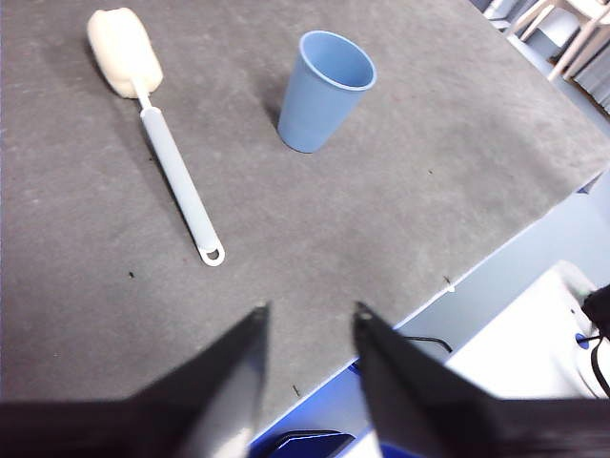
<question>If a person has spotted the handle, is looking leftward in the picture the right advice for finding the cup?
A: no B: yes</question>
<answer>A</answer>
<question>If a sheet were pulled sideways across the picture so it covered the cup before the handle, which side would it come from, left or right?
A: left B: right</question>
<answer>B</answer>
